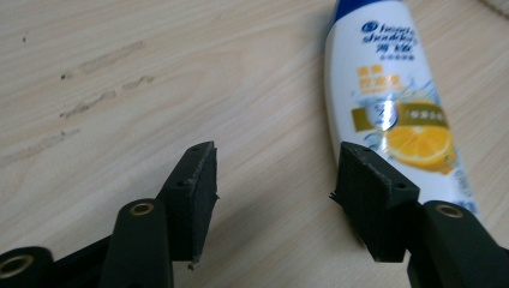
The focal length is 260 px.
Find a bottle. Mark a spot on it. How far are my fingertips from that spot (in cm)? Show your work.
Where the fingertips would meet: pixel (276, 161), depth ≈ 11.4 cm
Bottle: pixel (384, 108), depth ≈ 12.9 cm
Ahead = object depth - fingertip depth = 12.9 - 11.4 = 1.5 cm
Right of the fingertips ≈ 5.5 cm
Down from the fingertips ≈ -2.5 cm
Straight-line distance = sqrt(ahead^2 + right^2 + down^2) = sqrt(1.5^2 + 5.5^2 + (-2.5)^2) = 6.2 cm
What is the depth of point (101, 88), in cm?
14.8
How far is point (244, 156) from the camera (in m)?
0.144
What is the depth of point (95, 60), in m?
0.154
